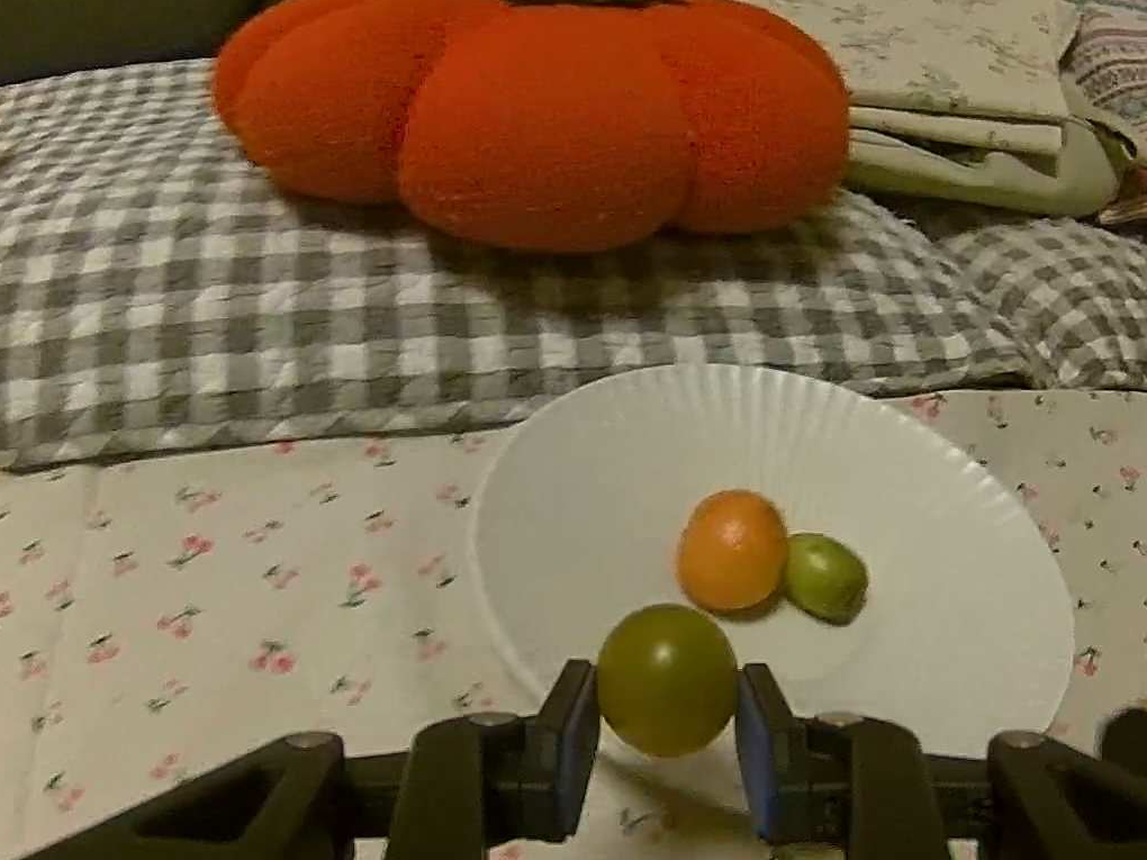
Of the two, the orange pumpkin cushion near <551, 120> and the cherry-print cloth near <7, 659>, the farther is the orange pumpkin cushion.
The dull olive-green round fruit near <669, 659> appears at a camera distance of 14.2 centimeters.
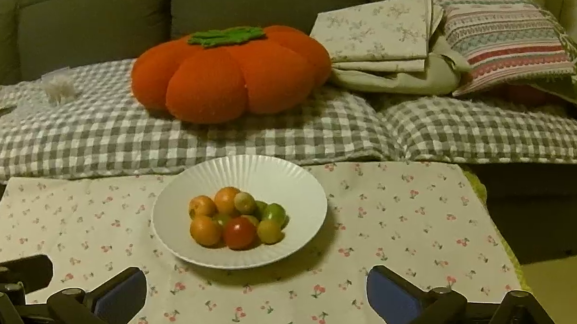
Of the two, the yellow fruit near <205, 230> and the big orange pumpkin cushion near <210, 76>, the farther is the big orange pumpkin cushion.
The white plate near <271, 179> appears at a camera distance of 48.1 centimeters.
